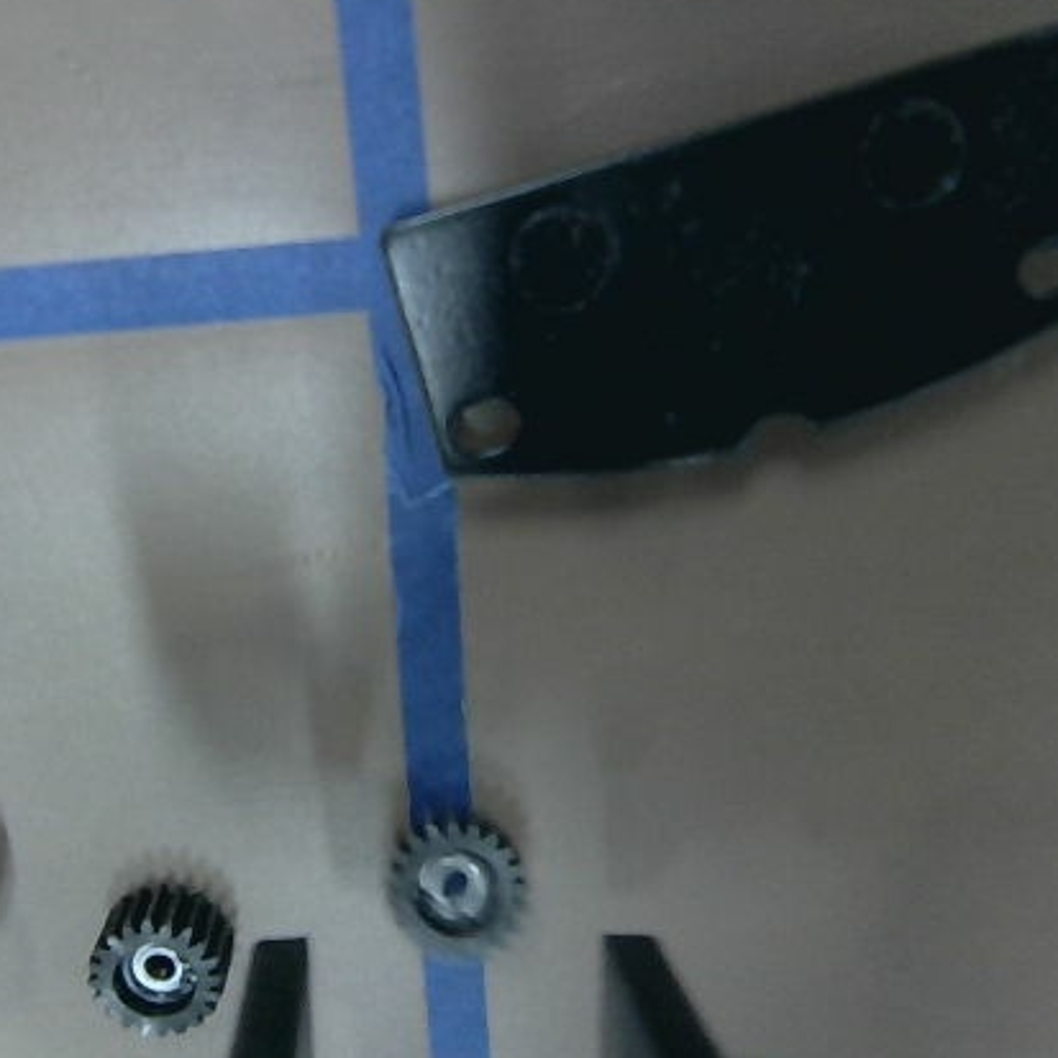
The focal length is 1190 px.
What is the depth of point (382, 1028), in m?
0.202
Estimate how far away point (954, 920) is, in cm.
19.2
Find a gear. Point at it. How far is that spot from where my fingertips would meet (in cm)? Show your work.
Where the fingertips would meet: at (455, 1007), depth ≈ 16.0 cm
Gear: at (160, 961), depth ≈ 19.1 cm
Forward = object depth − fingertip depth = 19.1 − 16.0 = 3.1 cm
Right of the fingertips ≈ -4.5 cm
Down from the fingertips ≈ 0.4 cm
Distance = √(forward² + right² + down²) = √(3.1² + (-4.5)² + 0.4²) = 5.5 cm
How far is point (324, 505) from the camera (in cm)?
17.5
